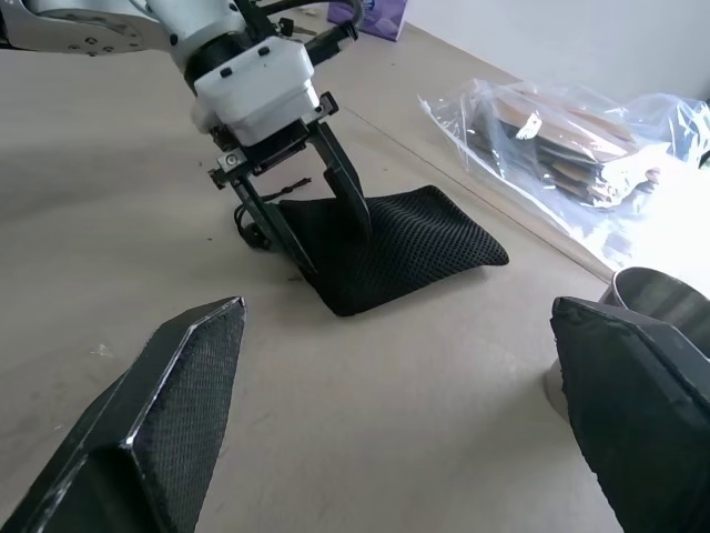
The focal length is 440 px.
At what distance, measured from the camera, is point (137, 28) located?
24.1 centimetres

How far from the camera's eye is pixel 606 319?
8.0cm

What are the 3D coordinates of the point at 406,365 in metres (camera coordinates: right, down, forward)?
(0.031, 0.054, 0.236)

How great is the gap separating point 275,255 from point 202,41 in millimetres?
123

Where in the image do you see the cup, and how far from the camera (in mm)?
[656, 305], 228 mm

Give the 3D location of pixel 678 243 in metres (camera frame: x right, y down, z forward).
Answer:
(0.302, -0.021, 0.397)

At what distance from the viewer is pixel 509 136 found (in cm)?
43.8

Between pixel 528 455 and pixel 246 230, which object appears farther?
pixel 246 230

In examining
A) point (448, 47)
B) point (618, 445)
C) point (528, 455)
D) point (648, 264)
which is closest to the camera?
point (618, 445)

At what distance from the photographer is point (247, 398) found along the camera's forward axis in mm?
201

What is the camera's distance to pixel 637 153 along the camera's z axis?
483 mm

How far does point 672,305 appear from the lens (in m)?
0.224

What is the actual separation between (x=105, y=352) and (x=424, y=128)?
0.370 m

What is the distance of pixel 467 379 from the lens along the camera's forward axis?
0.239 m

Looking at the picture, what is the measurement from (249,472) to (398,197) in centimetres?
23.3

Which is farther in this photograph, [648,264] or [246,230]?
[648,264]

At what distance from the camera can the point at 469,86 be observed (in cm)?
47.7

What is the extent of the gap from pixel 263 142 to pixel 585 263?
26.6 centimetres
